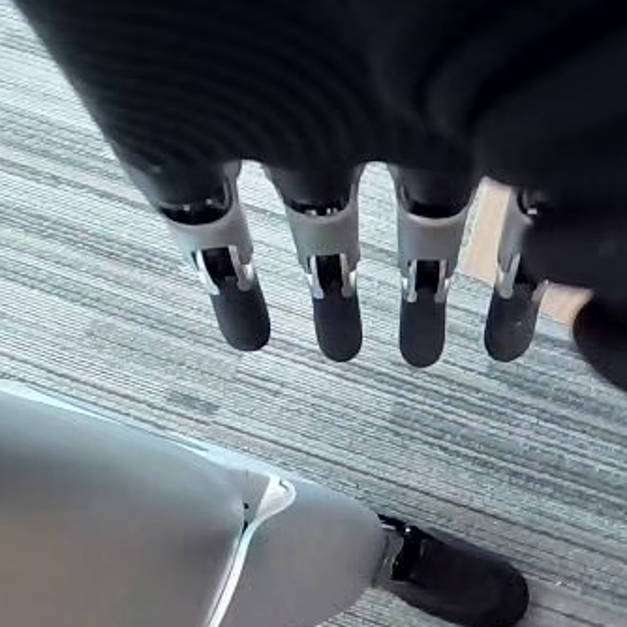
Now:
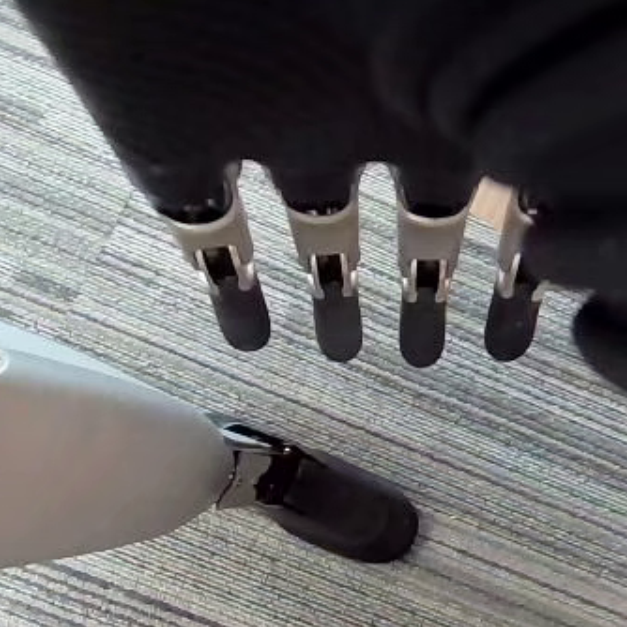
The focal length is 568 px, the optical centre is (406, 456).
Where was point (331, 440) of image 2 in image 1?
[439, 518]
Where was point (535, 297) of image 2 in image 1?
on the gripper
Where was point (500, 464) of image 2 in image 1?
[595, 532]
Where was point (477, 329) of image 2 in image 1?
[560, 411]
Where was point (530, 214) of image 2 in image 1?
on the gripper
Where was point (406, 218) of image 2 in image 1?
on the gripper
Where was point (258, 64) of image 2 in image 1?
on the gripper
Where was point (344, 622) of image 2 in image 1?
out of view
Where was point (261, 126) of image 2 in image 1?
on the gripper
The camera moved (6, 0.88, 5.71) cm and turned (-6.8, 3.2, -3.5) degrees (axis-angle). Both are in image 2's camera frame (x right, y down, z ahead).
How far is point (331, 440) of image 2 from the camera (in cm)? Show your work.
Same point in image 1: (439, 518)
Lens distortion: small
Corrected for the turn = (439, 518) rotated by (6.8, -3.2, 3.5) degrees = (405, 451)
Disparity in x = 405 - 331 = 74 px
Pixels from centre = 405 - 406 = -1 px
Depth = (focal length * move right - pixels from centre * move ahead) / disparity = (568 * 6 - (-1) * 5.71) / 74 = (3408 - (-5.71)) / 74 = 3413.71 / 74 = 46.1 cm
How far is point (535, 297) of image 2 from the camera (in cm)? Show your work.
Same point in image 1: it moves with the camera, so can't triangulate
Depth: about 14.2 cm
